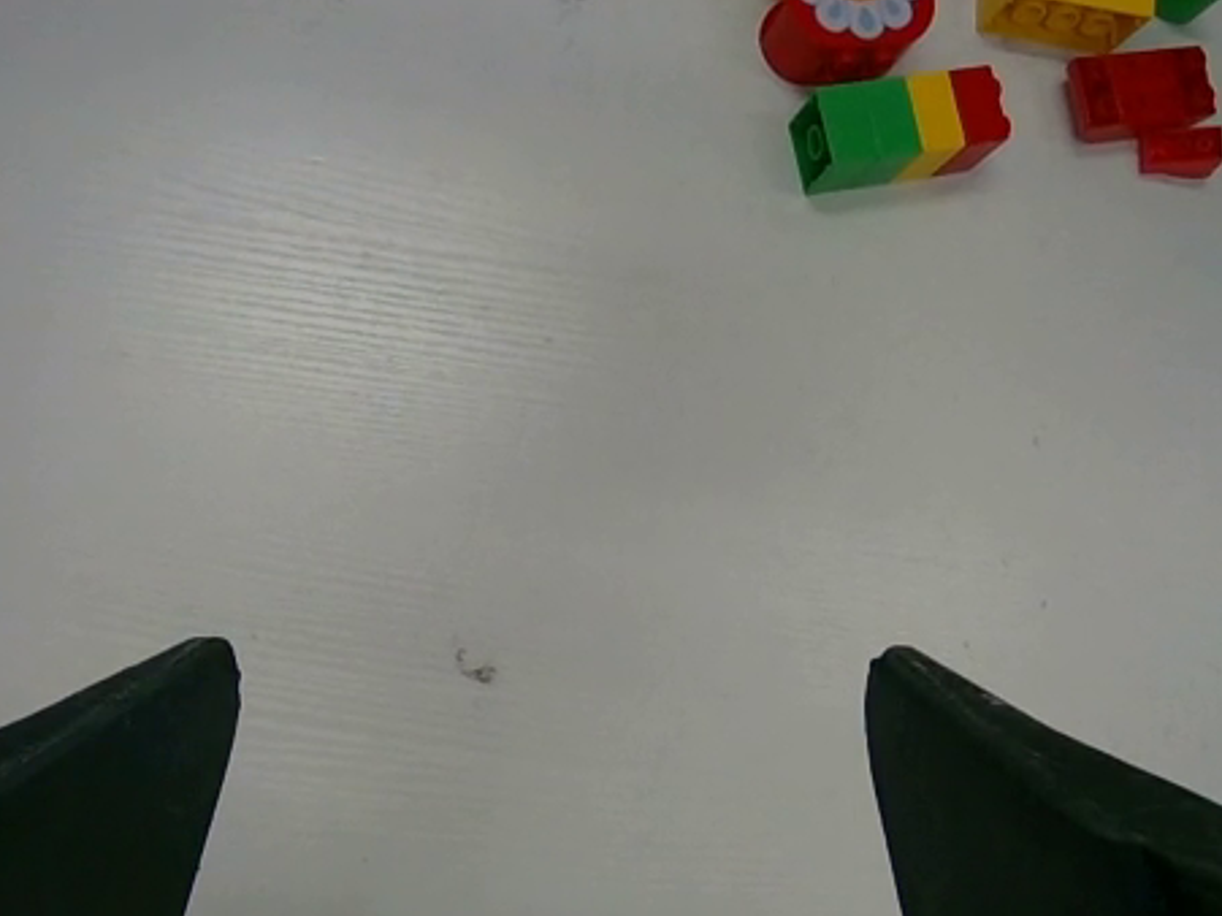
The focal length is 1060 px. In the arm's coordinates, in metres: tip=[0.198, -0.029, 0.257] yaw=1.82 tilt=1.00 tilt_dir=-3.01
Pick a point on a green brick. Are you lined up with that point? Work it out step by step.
Green brick: pixel (854, 131)
Where the gripper would land if lowered straight down: (445, 658)
Error right in the image ≈ 0.150 m
Error up in the image ≈ 0.202 m
Image right, in the arm's axes = (cos(yaw), sin(yaw)) = (cos(1.82), sin(1.82)) = (-0.247, 0.969)
Image up, in the arm's axes = (-sin(yaw), cos(yaw)) = (-0.969, -0.247)
Move = error right × image right + error up × image up = 0.150 × (-0.247, 0.969) + 0.202 × (-0.969, -0.247) = (-0.233, 0.095) m
Goal = tip + move = (0.198, -0.029) + (-0.233, 0.095) = (-0.035, 0.066) m
Distance to move = √((-0.233)² + 0.095²) = 0.252 m
Lined up (within 0.02 m)? 0.252 ≥ 0.02, so no
